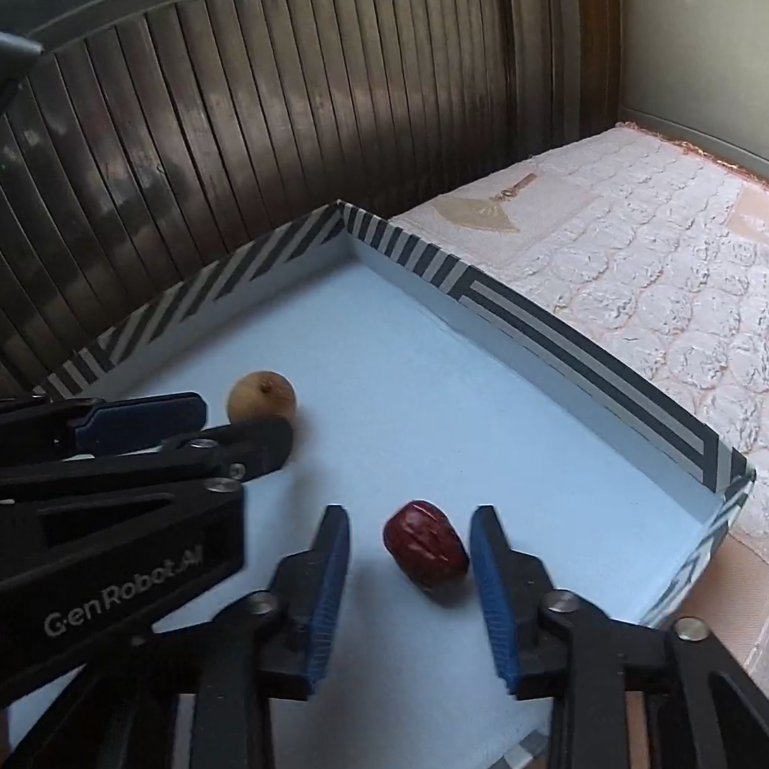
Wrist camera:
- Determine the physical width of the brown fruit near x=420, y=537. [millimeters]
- 18 millimeters
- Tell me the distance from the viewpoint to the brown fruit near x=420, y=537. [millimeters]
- 115 millimeters
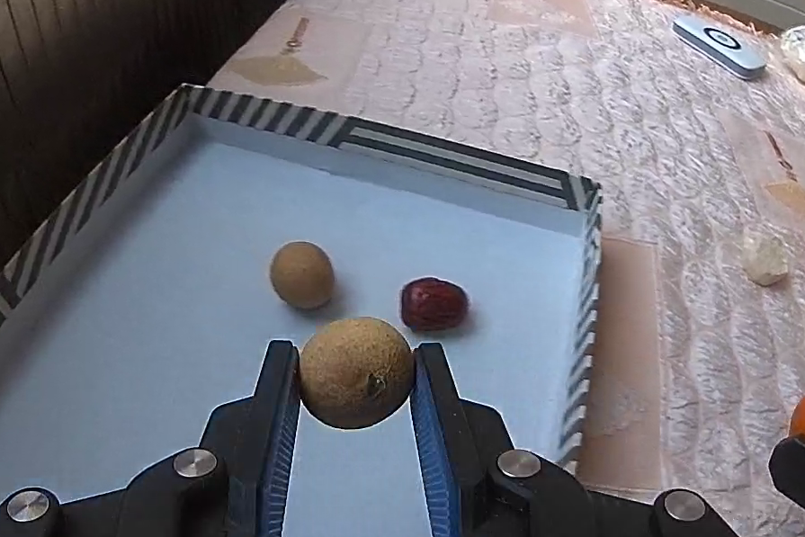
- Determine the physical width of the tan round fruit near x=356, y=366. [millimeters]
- 24 millimeters
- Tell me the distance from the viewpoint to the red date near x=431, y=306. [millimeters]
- 217 millimeters
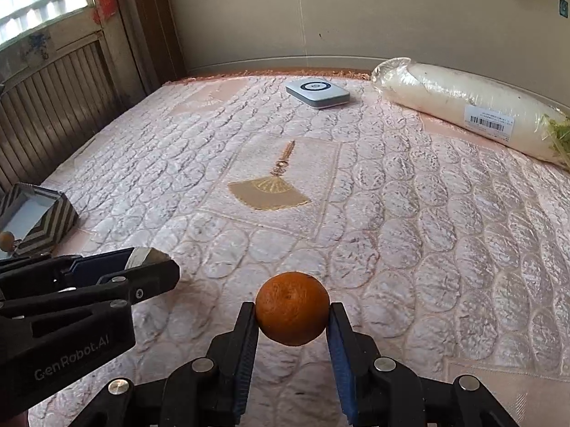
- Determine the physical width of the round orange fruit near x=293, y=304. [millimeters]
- 30 millimeters
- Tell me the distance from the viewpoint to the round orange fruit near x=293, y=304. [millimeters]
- 108 millimeters
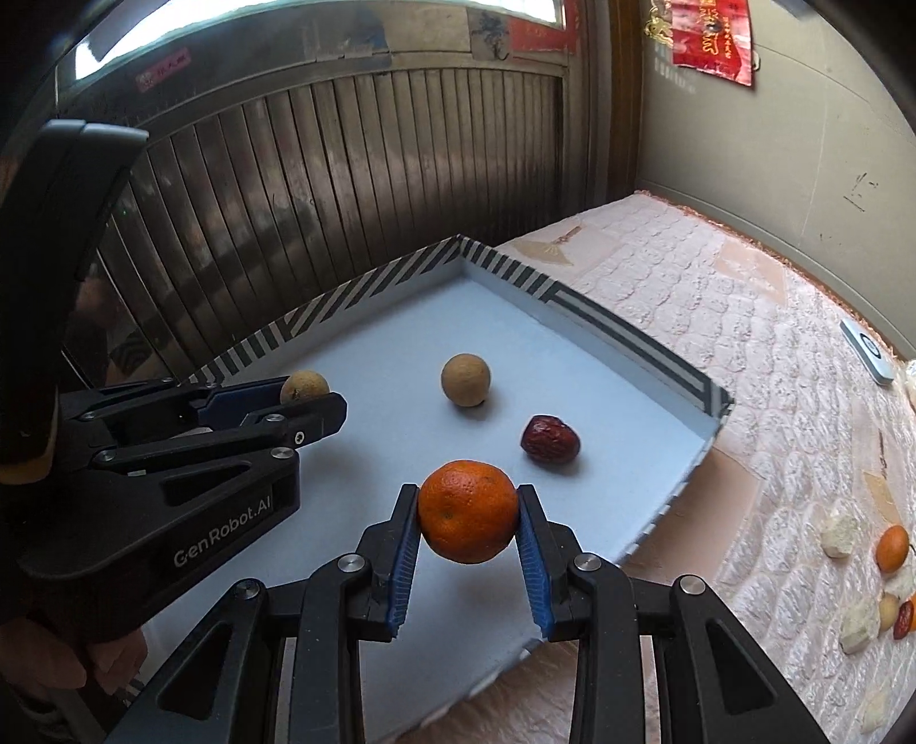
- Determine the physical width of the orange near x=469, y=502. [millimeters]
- 31 millimeters
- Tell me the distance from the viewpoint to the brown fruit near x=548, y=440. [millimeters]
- 155 millimeters
